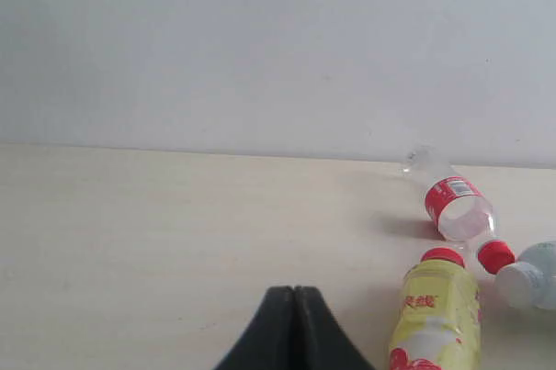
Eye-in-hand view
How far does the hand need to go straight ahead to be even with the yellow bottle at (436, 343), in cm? about 15 centimeters
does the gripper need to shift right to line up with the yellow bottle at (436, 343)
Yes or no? yes
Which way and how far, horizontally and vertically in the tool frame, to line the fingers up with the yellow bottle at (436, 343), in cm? right: 10 centimeters, down: 13 centimeters
